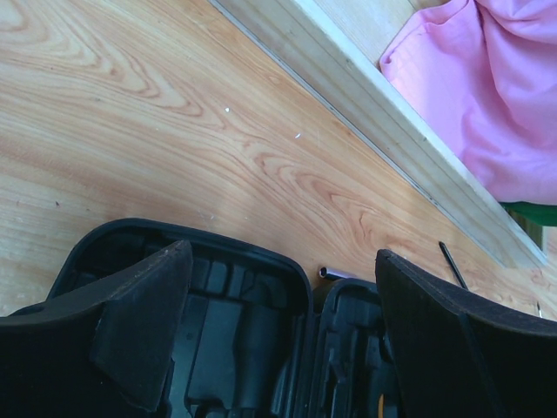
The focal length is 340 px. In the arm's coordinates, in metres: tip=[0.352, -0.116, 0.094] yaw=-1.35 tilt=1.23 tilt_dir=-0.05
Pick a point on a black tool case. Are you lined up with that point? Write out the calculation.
Black tool case: at (265, 347)
Spot straight below the gripper: (210, 266)
Offset right in the image ≈ 0.040 m
Offset up in the image ≈ -0.048 m
Image right, in the arm's axes = (cos(yaw), sin(yaw)) = (cos(-1.35), sin(-1.35)) = (0.219, -0.976)
Image up, in the arm's axes = (-sin(yaw), cos(yaw)) = (0.976, 0.219)
Move = offset right * image right + offset up * image up = 0.040 * (0.219, -0.976) + (-0.048) * (0.976, 0.219) = (-0.038, -0.050) m
Target = tip + move = (0.352, -0.116) + (-0.038, -0.050) = (0.314, -0.166) m
Length of the move = sqrt((-0.038)^2 + (-0.050)^2) = 0.063 m
Lined up (within 0.02 m)? 0.063 >= 0.02, so no
